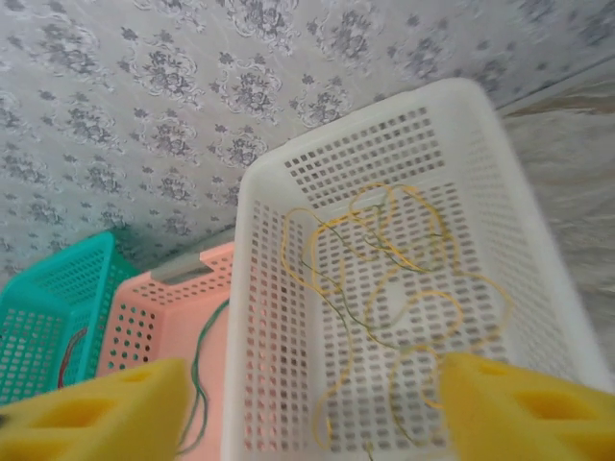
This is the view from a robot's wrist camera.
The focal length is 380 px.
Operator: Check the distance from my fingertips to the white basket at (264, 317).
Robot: 11.1 inches.
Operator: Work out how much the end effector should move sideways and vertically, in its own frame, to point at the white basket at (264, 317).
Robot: Left: 1.7 inches, down: 6.3 inches.
